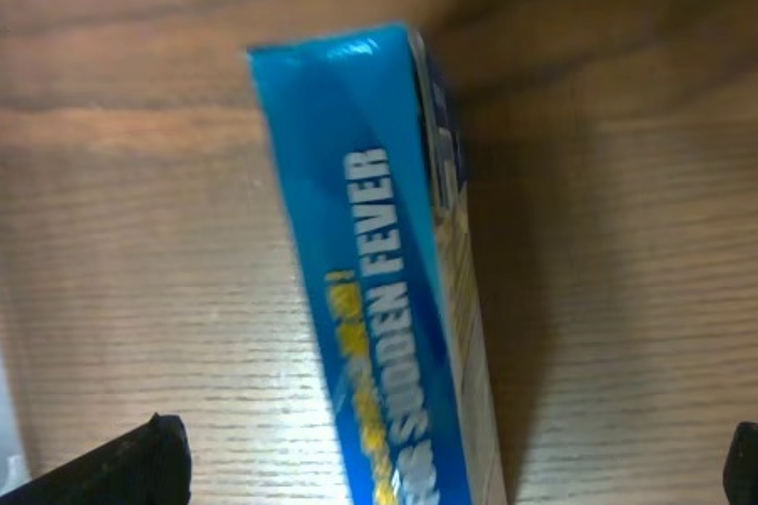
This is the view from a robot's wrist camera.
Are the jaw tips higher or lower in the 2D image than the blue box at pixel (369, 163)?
Lower.
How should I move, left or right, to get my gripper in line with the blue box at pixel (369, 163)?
Left.
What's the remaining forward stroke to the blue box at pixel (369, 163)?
0.006 m.
